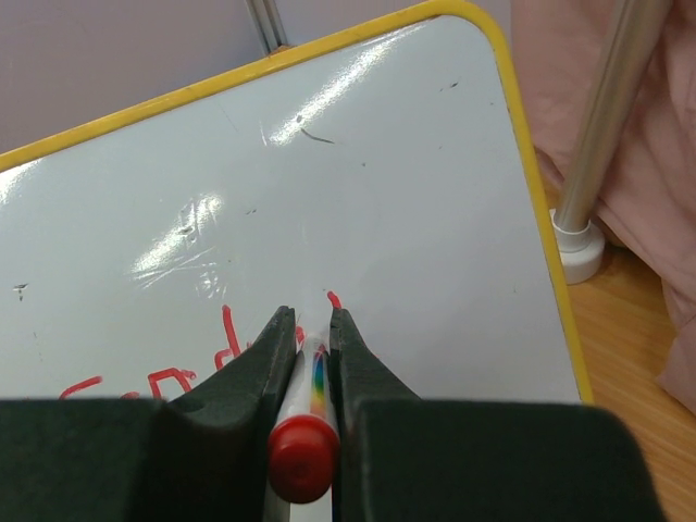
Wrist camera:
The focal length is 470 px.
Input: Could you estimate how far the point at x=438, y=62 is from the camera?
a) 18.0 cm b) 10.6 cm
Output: a)
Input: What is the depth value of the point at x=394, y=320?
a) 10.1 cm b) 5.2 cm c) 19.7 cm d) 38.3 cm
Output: c)
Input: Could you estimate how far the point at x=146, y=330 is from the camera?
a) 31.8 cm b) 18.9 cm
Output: b)
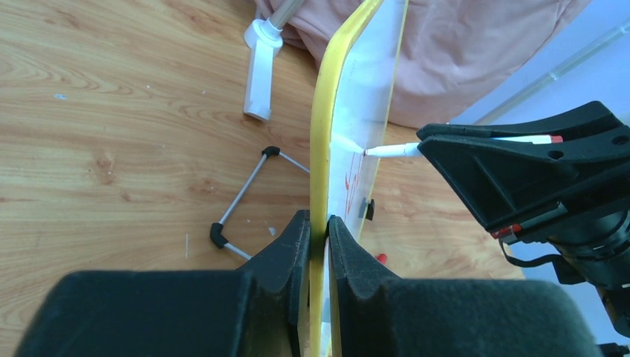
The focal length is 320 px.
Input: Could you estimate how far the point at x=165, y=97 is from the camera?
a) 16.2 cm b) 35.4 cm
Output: b)
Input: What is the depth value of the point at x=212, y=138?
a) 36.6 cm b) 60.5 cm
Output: a)
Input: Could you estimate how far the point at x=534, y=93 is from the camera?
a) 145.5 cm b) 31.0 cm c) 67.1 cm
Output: c)
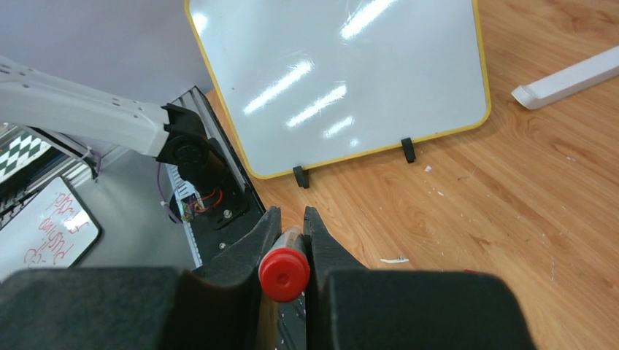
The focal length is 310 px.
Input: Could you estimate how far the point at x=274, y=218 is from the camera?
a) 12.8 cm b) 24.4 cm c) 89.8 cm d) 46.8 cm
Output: a)
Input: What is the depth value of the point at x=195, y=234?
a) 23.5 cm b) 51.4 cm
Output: b)
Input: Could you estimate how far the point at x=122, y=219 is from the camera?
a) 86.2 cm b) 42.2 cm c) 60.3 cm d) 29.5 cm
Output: c)
